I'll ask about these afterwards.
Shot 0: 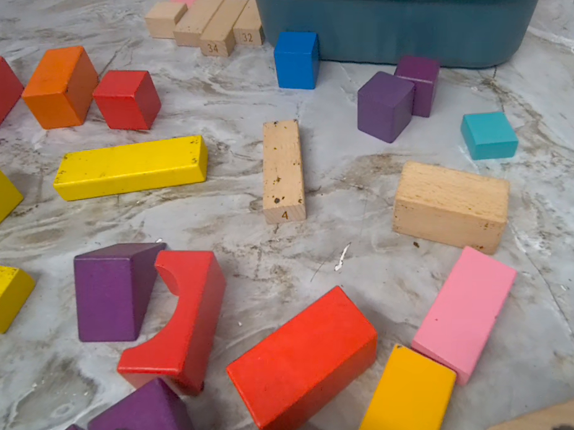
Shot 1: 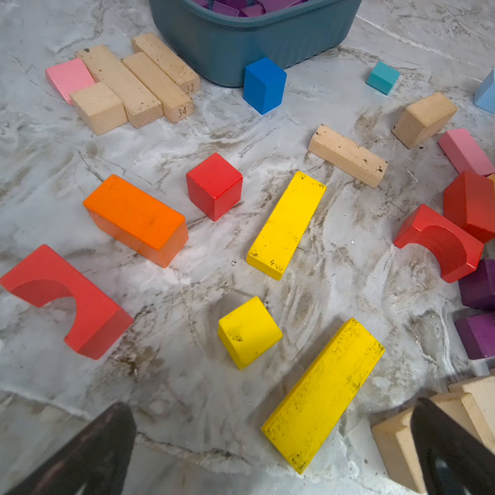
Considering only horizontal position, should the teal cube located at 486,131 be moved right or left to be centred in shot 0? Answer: left
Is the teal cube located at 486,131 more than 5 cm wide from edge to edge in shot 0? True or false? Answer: false
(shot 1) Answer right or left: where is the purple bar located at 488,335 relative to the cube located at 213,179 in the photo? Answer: right
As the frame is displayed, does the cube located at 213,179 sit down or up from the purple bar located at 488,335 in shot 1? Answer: up
